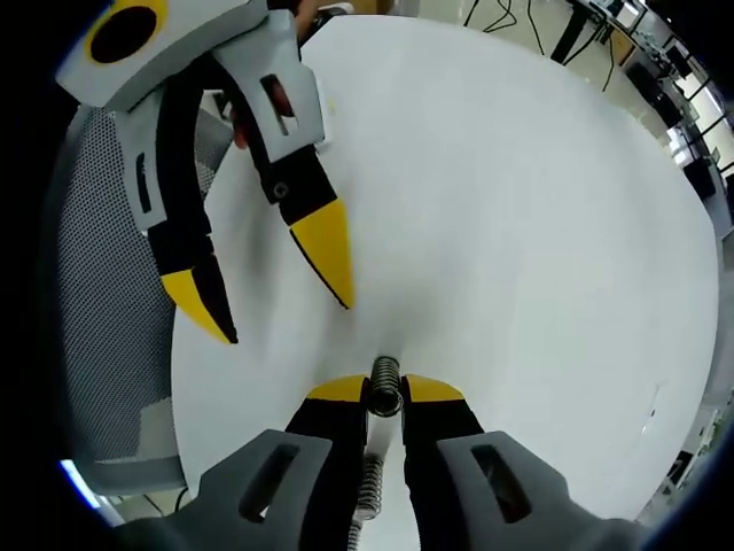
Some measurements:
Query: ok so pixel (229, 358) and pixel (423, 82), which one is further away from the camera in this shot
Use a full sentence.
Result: Out of pixel (229, 358) and pixel (423, 82), the one further from the camera is pixel (423, 82).
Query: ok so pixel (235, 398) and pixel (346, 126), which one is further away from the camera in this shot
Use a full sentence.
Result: Out of pixel (235, 398) and pixel (346, 126), the one further from the camera is pixel (346, 126).
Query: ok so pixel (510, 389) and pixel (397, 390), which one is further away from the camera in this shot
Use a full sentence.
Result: Out of pixel (510, 389) and pixel (397, 390), the one further from the camera is pixel (510, 389).
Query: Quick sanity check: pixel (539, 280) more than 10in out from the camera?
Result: No
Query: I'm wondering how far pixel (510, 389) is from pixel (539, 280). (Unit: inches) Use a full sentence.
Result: As the crow flies, pixel (539, 280) to pixel (510, 389) is 3.2in.
